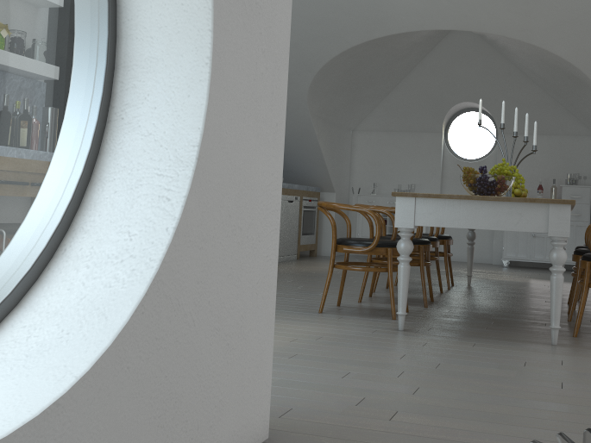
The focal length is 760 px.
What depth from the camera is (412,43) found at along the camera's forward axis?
9.25 meters

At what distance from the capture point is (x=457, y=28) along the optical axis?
7922mm

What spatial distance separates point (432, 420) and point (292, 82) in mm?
7105

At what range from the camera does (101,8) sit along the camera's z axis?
73.3 inches

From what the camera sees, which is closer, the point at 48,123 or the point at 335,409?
the point at 335,409

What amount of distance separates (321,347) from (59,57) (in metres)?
33.7

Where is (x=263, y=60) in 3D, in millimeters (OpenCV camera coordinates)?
(-88, -443, 2098)

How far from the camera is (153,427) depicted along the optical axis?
166cm

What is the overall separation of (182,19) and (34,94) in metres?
35.4

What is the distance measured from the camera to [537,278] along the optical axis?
28.3 feet

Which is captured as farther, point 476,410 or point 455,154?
point 455,154

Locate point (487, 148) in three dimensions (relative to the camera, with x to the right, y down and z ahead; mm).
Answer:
(11427, -4322, 44639)

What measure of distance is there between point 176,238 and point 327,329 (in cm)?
274

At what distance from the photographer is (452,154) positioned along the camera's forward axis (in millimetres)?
11178

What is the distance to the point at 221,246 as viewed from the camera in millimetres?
1918

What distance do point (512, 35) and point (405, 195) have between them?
4.24m

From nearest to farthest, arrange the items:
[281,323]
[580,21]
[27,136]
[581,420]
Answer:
[581,420] < [281,323] < [580,21] < [27,136]

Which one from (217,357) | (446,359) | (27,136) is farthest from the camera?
(27,136)

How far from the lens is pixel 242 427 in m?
2.11

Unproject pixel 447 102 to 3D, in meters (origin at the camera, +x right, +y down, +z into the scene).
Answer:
(2.14, -1.68, 10.60)

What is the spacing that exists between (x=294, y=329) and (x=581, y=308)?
1.70 meters

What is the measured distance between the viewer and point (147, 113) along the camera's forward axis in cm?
185

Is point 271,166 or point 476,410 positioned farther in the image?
point 476,410
